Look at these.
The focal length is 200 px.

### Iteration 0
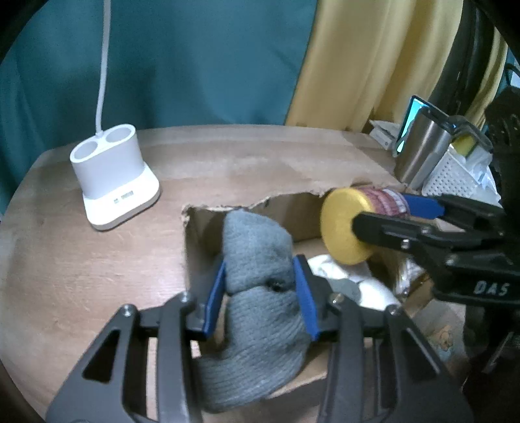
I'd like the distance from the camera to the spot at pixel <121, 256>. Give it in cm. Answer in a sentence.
The distance from the camera to the spot at pixel <121, 256> is 16.3 centimetres.
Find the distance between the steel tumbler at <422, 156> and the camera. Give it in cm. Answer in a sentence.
From the viewpoint of this photo, the steel tumbler at <422, 156> is 27.2 centimetres away.
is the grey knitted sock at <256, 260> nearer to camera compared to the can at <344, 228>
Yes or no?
Yes
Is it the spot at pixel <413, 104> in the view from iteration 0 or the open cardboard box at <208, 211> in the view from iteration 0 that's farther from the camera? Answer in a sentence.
In terms of distance to the camera, between the spot at pixel <413, 104> in the view from iteration 0 and the open cardboard box at <208, 211> in the view from iteration 0 the larger belongs to the spot at pixel <413, 104> in the view from iteration 0.
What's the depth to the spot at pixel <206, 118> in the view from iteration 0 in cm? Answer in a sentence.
The camera sees the spot at pixel <206, 118> in the view from iteration 0 at a depth of 35.1 centimetres.

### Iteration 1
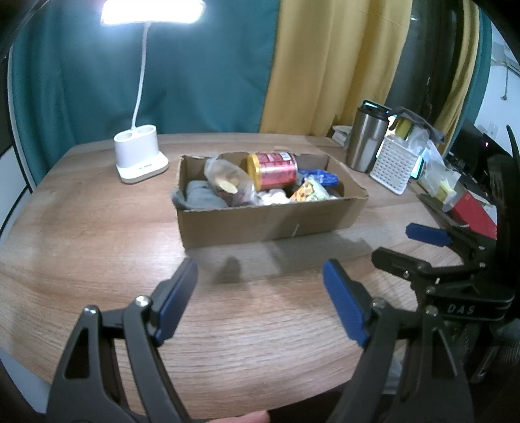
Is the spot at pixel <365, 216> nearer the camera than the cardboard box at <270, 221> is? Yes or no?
No
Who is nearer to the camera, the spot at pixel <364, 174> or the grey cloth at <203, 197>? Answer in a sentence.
Between the grey cloth at <203, 197> and the spot at pixel <364, 174>, the nearer to the camera turns out to be the grey cloth at <203, 197>.
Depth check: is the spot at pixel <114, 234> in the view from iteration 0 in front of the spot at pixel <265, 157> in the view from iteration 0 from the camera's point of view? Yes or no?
Yes
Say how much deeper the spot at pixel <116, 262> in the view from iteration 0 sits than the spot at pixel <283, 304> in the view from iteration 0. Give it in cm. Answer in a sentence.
Along the viewing axis, the spot at pixel <116, 262> in the view from iteration 0 lies beyond the spot at pixel <283, 304> in the view from iteration 0 by 6.8 centimetres.
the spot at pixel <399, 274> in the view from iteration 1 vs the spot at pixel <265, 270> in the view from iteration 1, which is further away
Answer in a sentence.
Between the spot at pixel <265, 270> in the view from iteration 1 and the spot at pixel <399, 274> in the view from iteration 1, the one that lies farther from the camera is the spot at pixel <265, 270> in the view from iteration 1.
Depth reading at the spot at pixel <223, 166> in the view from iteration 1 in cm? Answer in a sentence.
The spot at pixel <223, 166> in the view from iteration 1 is at a depth of 22.9 centimetres.
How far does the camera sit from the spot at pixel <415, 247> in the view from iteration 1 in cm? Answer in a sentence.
From the look of it, the spot at pixel <415, 247> in the view from iteration 1 is 28.7 centimetres from the camera.
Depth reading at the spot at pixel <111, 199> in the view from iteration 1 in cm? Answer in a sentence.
The photo places the spot at pixel <111, 199> in the view from iteration 1 at a depth of 27.2 centimetres.
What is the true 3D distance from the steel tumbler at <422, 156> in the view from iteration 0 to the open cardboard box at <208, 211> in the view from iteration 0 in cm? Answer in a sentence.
distance from the steel tumbler at <422, 156> in the view from iteration 0 to the open cardboard box at <208, 211> in the view from iteration 0 is roughly 38.3 centimetres
